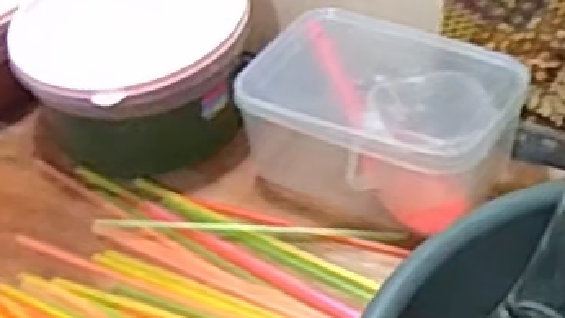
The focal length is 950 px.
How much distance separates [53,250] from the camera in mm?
740

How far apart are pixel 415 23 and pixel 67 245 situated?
1.073 feet

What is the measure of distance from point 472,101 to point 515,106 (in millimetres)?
33

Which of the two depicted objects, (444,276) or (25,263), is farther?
(25,263)

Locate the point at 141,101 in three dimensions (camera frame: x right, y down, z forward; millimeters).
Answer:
(-105, -42, 709)

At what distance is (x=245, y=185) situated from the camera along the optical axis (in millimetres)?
779

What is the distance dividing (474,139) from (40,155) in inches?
15.00

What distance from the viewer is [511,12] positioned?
2.378ft

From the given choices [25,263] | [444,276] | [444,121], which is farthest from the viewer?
[25,263]

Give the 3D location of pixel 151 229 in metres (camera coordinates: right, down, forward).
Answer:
(-0.103, 0.055, 0.745)

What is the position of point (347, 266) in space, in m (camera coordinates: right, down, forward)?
(0.047, 0.079, 0.702)

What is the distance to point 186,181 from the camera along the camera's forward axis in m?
0.806

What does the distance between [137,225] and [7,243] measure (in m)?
0.106

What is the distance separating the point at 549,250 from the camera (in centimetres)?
50.8

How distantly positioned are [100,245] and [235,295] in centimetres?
12.1

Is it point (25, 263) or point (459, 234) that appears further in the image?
point (25, 263)

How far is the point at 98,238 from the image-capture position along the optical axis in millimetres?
742

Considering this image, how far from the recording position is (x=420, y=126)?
0.661 metres

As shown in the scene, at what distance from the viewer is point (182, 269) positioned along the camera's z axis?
2.346 feet

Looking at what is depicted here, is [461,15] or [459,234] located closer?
[459,234]

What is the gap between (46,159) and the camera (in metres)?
0.811

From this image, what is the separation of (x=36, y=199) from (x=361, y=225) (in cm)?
27.2

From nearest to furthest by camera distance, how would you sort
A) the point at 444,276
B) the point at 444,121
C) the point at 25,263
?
the point at 444,276 < the point at 444,121 < the point at 25,263
